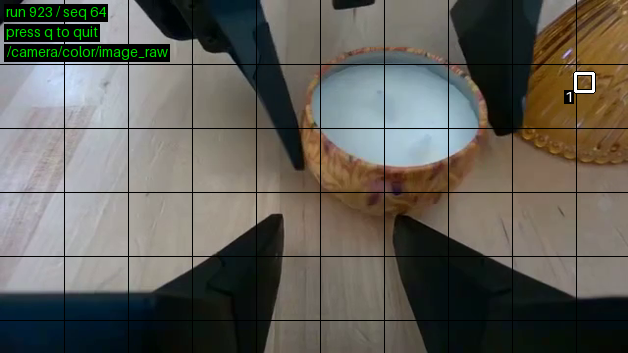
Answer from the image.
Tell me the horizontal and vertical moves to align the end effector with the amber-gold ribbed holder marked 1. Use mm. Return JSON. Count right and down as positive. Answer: {"right_mm": 96, "down_mm": -46}
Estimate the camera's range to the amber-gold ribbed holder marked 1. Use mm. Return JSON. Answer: {"answer_mm": 125}
